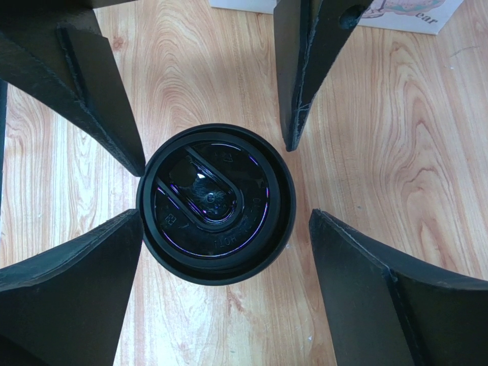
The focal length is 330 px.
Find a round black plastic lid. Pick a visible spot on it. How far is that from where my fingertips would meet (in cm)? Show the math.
Where the fingertips would meet: at (224, 219), depth ≈ 14.9 cm
Round black plastic lid: at (217, 193), depth ≈ 16.7 cm
Forward = object depth − fingertip depth = 16.7 − 14.9 = 1.8 cm
Right of the fingertips ≈ -0.4 cm
Down from the fingertips ≈ -1.1 cm
Distance = √(forward² + right² + down²) = √(1.8² + (-0.4)² + (-1.1)²) = 2.1 cm
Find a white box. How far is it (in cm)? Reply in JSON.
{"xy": [409, 16], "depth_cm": 27.0}
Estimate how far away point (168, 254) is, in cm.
16.7
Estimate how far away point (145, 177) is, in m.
0.171
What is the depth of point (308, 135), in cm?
27.9
